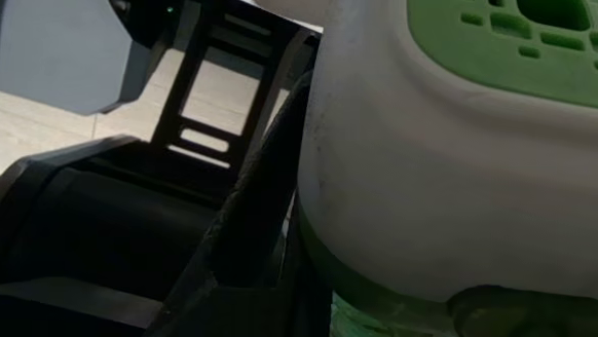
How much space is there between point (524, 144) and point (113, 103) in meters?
0.936

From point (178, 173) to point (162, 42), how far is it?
1.489 ft

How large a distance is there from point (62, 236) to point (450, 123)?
361 millimetres

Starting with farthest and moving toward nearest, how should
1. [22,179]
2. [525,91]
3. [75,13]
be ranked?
[75,13] > [22,179] > [525,91]

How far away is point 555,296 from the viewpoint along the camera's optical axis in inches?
2.86

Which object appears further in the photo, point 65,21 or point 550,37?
point 65,21

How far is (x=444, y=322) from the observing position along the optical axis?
80mm

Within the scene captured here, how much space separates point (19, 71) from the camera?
3.121 feet

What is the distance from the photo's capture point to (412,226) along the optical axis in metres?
0.072

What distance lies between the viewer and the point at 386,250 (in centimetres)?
7.5

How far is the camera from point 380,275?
77 mm

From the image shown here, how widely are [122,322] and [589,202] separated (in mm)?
316

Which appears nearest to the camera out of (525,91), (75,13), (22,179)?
(525,91)

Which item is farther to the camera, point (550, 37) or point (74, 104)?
point (74, 104)

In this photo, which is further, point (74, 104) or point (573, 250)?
point (74, 104)

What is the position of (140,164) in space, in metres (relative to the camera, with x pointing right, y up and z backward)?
(-0.114, 0.004, -0.532)

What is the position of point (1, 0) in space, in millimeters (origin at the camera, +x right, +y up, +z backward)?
(-353, 206, -876)

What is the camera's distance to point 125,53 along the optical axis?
2.940 feet

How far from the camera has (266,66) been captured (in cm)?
82.0

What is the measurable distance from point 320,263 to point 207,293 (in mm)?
14

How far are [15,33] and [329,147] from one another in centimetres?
91.4

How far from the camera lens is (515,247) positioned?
0.069 meters

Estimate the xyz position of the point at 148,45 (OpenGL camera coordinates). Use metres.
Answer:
(-0.189, 0.161, -0.908)
